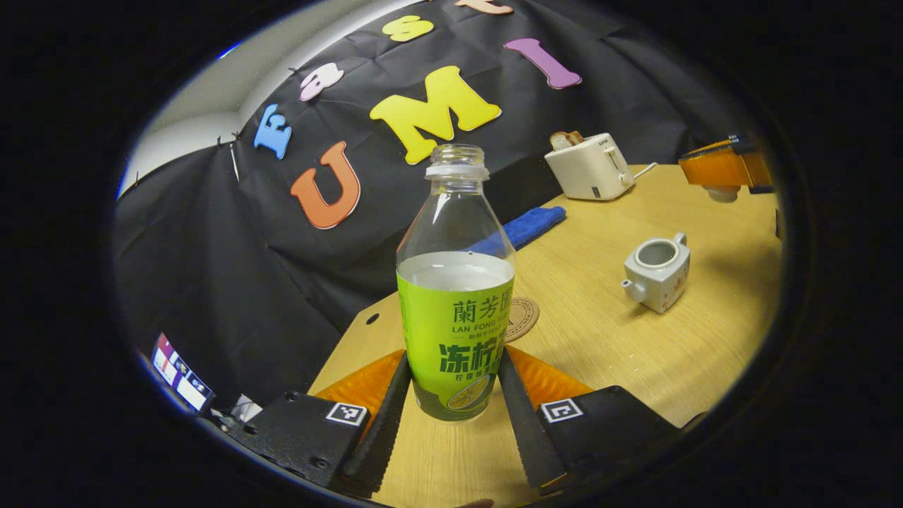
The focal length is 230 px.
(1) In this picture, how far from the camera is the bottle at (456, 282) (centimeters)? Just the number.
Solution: 9.4
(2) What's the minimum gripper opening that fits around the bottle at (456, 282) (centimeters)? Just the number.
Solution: 5.5
